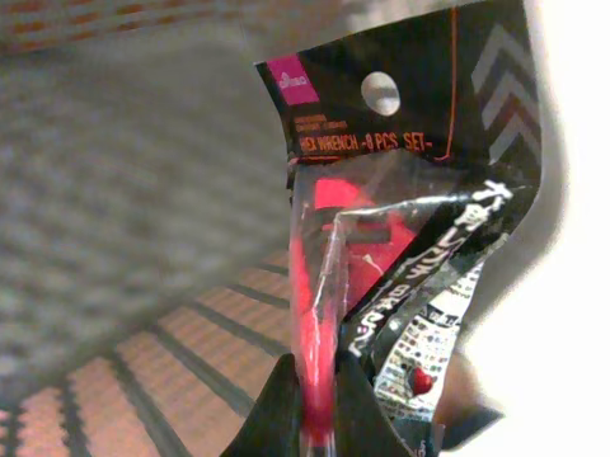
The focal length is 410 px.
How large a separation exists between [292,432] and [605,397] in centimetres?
50.9

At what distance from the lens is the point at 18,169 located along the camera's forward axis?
1.061 ft

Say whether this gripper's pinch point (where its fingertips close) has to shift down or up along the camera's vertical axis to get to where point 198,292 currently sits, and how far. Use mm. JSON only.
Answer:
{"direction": "down", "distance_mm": 25}

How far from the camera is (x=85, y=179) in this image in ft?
1.14

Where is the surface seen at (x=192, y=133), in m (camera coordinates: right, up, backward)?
(-0.107, 0.091, -0.401)

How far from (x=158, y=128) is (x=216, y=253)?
12.7 cm

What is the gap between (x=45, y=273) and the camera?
1.072 ft

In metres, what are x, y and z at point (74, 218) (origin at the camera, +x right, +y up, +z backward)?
(-0.186, 0.008, -0.340)

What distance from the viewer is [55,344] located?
0.33 metres

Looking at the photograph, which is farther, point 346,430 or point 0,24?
point 0,24

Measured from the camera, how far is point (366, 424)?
64 millimetres

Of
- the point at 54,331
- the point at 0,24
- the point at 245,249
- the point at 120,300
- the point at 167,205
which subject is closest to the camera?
the point at 0,24

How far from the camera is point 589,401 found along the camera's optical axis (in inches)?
17.48

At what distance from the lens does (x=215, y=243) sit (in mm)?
402

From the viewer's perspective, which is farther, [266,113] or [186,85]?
[266,113]

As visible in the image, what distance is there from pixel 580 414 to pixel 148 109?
22.46 inches

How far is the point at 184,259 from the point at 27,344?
0.13 m

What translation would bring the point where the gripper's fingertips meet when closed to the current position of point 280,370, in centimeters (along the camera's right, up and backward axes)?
(-0.8, 0.5, 1.1)

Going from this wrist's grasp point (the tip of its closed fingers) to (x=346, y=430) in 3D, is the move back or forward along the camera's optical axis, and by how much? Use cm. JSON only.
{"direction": "back", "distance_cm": 3.0}

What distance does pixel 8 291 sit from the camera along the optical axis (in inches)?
12.36

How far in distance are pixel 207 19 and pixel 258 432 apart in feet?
1.34

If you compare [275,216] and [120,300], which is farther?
[275,216]

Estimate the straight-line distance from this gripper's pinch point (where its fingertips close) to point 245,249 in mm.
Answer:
329

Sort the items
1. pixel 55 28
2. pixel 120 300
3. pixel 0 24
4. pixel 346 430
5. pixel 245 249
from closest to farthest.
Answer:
pixel 346 430 < pixel 0 24 < pixel 55 28 < pixel 120 300 < pixel 245 249

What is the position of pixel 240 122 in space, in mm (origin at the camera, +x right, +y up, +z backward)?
(-66, 109, -429)

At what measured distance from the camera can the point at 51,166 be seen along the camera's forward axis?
335 mm

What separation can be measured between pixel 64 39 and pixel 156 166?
11.7 cm
